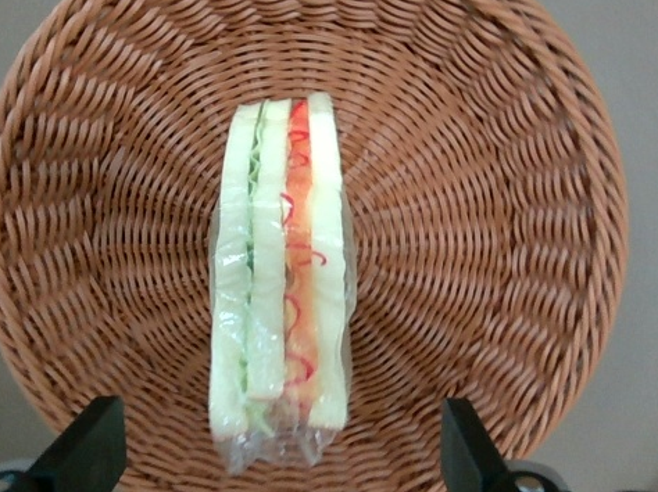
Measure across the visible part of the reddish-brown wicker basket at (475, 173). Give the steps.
Physical span ≈ 28.6 cm
Edge pixels: (56, 9), (547, 433)
Span in the image = sqrt((547 - 56)^2 + (433 - 9)^2) = 649 px
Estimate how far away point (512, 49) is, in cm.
22.8
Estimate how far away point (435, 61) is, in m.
0.264
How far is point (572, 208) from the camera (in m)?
0.246
